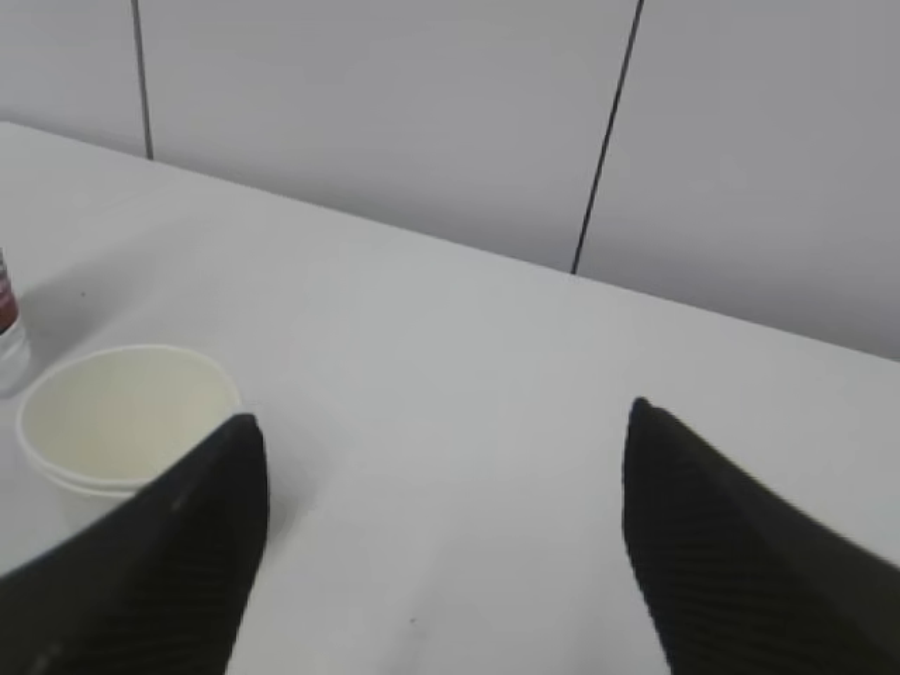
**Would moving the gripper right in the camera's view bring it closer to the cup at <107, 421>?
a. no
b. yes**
a

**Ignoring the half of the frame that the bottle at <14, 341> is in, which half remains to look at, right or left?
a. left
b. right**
b

